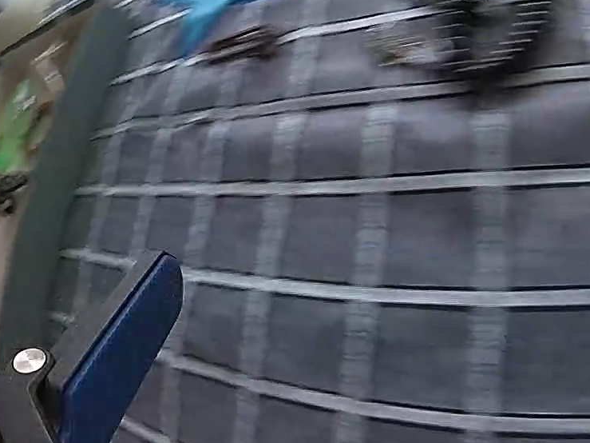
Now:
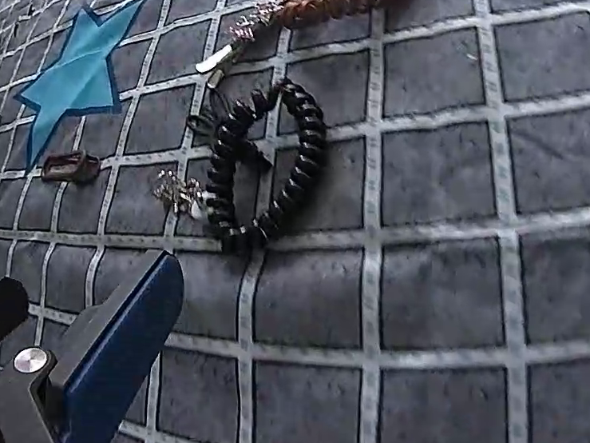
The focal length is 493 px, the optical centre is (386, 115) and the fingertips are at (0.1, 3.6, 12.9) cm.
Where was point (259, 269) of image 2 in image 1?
[496, 103]
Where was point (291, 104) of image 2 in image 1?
out of view
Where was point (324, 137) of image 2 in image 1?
out of view
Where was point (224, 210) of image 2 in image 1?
[465, 52]
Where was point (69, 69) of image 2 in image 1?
out of view
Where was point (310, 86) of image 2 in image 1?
out of view
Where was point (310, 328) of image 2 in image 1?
[552, 150]
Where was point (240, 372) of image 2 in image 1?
[484, 202]
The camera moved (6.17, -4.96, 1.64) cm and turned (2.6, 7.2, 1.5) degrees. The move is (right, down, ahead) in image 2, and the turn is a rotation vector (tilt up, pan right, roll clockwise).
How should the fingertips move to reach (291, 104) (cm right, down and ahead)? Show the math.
In image 1: out of view, so can't triangulate
Estimated depth ≈ 17.7 cm
Right of the camera = (x - centre x) · depth / focal length = (291 - 386) · 17.7 / 493 = -3.4 cm
Down from the camera = (y - centre y) · depth / focal length = (104 - 115) · 17.7 / 493 = -0.4 cm
Offset = (right, down, depth) - fingertips = (-3.4, -0.4, 17.7) - (0.1, 3.6, 12.9) = (-3.5, -4.0, 4.8) cm
Between the fingers? no
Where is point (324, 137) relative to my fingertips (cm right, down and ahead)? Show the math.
In image 1: out of view, so can't triangulate
Estimated depth ≈ 17.4 cm
Right of the camera = (x - centre x) · depth / focal length = (324 - 386) · 17.4 / 493 = -2.2 cm
Down from the camera = (y - centre y) · depth / focal length = (137 - 115) · 17.4 / 493 = 0.8 cm
Offset = (right, down, depth) - fingertips = (-2.2, 0.8, 17.4) - (0.1, 3.6, 12.9) = (-2.3, -2.8, 4.5) cm
Between the fingers? no
